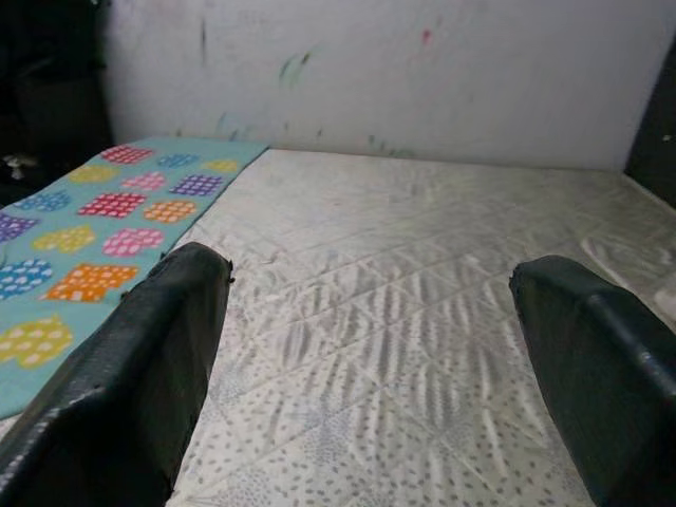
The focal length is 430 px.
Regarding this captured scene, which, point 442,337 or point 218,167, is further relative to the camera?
point 218,167

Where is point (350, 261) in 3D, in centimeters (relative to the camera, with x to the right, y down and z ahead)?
(2.2, 2.4, 86.1)

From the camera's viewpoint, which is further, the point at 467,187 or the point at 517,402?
the point at 467,187

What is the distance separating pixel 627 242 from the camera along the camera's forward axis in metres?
0.966

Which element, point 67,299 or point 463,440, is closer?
point 463,440

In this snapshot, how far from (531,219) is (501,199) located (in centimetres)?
12.5

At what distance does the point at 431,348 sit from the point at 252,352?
26.7 centimetres

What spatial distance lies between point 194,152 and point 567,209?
44.15 inches

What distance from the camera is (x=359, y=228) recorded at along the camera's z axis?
38.88 inches

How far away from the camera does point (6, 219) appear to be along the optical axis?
98.4 cm

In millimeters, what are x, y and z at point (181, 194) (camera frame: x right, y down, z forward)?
(-415, -144, 1125)

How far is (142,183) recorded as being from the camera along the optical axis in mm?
1175

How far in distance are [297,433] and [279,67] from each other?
47.68 inches

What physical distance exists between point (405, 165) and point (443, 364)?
0.885m

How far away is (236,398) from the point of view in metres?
0.558

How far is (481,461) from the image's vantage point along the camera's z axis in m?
0.489

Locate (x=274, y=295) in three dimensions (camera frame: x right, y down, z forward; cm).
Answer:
(-11.4, 8.1, 75.7)

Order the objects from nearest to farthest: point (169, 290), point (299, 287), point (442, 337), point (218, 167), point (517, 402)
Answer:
point (169, 290) → point (517, 402) → point (442, 337) → point (299, 287) → point (218, 167)

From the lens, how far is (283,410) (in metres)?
0.544

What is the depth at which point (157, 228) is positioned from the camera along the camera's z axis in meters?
0.964

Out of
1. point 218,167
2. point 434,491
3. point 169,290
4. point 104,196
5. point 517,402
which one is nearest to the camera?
point 169,290

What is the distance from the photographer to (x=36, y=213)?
100.9 cm

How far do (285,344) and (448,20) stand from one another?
1.106m
